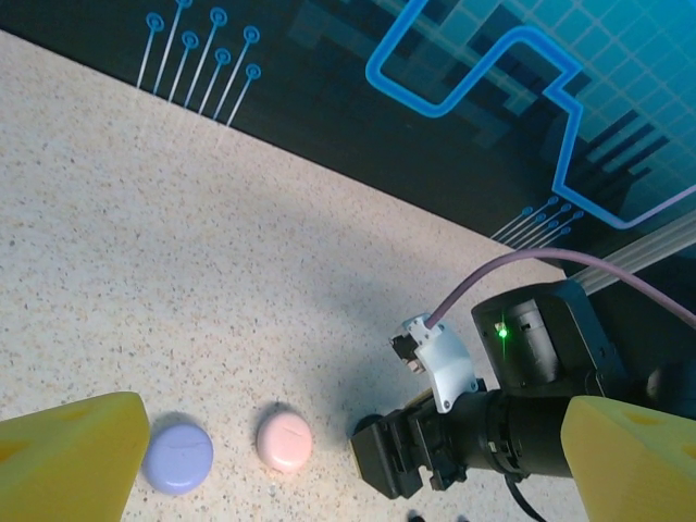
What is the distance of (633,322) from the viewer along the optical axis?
81.3cm

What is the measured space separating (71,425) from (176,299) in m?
0.338

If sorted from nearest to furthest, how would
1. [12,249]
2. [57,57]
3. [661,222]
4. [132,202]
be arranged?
[12,249] → [132,202] → [57,57] → [661,222]

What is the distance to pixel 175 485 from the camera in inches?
11.72

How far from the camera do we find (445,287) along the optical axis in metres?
0.628

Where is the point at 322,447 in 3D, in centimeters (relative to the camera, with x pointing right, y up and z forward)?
(-2.4, -17.4, 39.2)

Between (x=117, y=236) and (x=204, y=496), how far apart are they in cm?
23.8

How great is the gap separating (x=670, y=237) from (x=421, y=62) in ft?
1.999

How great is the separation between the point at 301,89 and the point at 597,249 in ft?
2.181

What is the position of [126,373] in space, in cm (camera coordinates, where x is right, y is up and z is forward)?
(-17.6, -9.0, 33.4)

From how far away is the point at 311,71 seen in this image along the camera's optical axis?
1.644 ft

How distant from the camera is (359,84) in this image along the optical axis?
0.520m

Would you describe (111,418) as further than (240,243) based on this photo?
No

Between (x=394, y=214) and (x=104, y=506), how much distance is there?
599 mm

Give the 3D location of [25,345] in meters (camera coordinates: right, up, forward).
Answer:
(-0.236, -0.062, 0.307)

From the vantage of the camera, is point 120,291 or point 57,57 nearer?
point 120,291

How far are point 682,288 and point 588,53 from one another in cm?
50.5

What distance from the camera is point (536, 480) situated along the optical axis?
523 mm

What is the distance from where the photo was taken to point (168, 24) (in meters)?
0.448

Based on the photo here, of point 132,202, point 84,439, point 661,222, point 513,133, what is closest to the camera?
point 84,439

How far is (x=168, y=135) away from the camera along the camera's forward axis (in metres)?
0.486

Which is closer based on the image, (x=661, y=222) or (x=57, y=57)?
(x=57, y=57)

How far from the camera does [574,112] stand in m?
0.572
